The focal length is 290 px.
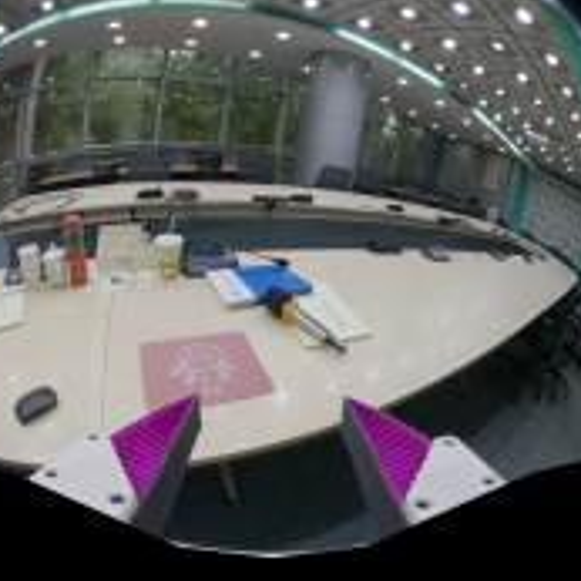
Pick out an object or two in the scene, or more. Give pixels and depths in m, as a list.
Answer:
- pillar (337, 119): 3.857 m
- pink mouse mat (206, 367): 0.595 m
- pale oval table (434, 314): 0.991 m
- small dark mouse (35, 404): 0.350 m

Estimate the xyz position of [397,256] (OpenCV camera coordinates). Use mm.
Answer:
(583, -181, 1511)

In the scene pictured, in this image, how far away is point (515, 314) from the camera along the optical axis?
45.15 inches

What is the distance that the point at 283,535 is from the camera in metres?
0.86

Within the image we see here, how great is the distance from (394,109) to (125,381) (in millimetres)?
8316

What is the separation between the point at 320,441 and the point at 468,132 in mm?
8783

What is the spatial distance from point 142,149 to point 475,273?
544.7cm

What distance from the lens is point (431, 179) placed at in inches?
346.17

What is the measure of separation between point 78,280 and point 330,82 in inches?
175.28

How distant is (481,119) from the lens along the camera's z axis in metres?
4.82

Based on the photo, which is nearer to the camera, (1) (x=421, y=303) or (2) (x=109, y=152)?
(1) (x=421, y=303)

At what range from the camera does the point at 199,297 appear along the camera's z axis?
2.761 feet

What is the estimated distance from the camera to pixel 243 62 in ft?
14.39

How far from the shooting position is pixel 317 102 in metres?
3.85

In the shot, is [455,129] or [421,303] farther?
[455,129]

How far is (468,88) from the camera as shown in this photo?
144.41 inches

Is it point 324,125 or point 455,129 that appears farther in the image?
point 455,129

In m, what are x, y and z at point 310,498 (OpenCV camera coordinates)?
(0.103, 0.903, 1.039)
